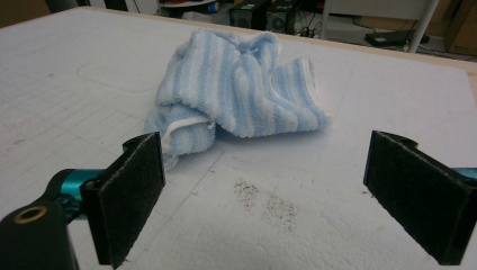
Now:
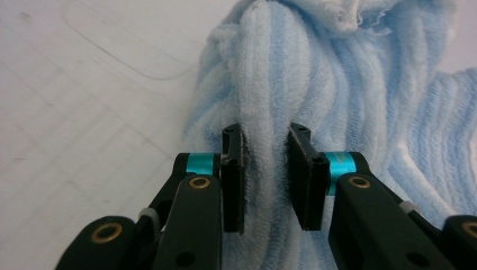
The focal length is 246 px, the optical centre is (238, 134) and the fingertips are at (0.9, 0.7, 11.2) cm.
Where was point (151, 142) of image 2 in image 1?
[132, 116]
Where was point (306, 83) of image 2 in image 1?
[220, 65]
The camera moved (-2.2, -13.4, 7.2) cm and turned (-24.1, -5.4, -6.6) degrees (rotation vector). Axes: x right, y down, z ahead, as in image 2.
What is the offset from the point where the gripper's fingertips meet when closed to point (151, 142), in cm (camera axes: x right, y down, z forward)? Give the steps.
In image 1: (132, 116)
Lens distortion: small
Corrected for the turn = (132, 116) rotated by (24.1, 5.4, 6.6) degrees = (155, -8)
Shift in y = -8 - 142 = -150 px
Pixels from centre = -8 - 134 = -142 px
Depth = (focal length × move down - pixels from centre × move ahead) / shift = (246 × (-13.4) - (-142) × 7.2) / (-150) = (-3296.4 - (-1022.4)) / (-150) = -2274 / (-150) = 15.2 cm
Right of the camera = (x - centre x) × depth / focal length = (151 - 238) × 15.2 / 246 = -5.4 cm
Down from the camera = (y - centre y) × depth / focal length = (142 - 134) × 15.2 / 246 = 0.5 cm
Offset = (right, down, depth) - fingertips = (-5.4, 0.5, 15.2) - (0.9, 0.7, 11.2) = (-6.3, -0.2, 4.0) cm
Would the fingertips close on that exact spot? no
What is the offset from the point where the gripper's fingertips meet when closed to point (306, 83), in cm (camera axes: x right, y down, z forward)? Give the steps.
In image 1: (220, 65)
Lens distortion: small
Corrected for the turn = (220, 65) rotated by (24.1, 5.4, 6.6) degrees = (259, -71)
Shift in y = -71 - 83 = -154 px
Pixels from centre = -71 - 134 = -205 px
Depth = (focal length × move down - pixels from centre × move ahead) / shift = (246 × (-13.4) - (-205) × 7.2) / (-154) = (-3296.4 - (-1476)) / (-154) = -1820.4 / (-154) = 11.8 cm
Right of the camera = (x - centre x) × depth / focal length = (306 - 238) × 11.8 / 246 = 3.3 cm
Down from the camera = (y - centre y) × depth / focal length = (83 - 134) × 11.8 / 246 = -2.4 cm
Offset = (right, down, depth) - fingertips = (3.3, -2.4, 11.8) - (0.9, 0.7, 11.2) = (2.4, -3.1, 0.6) cm
Would the fingertips close on that exact spot? no
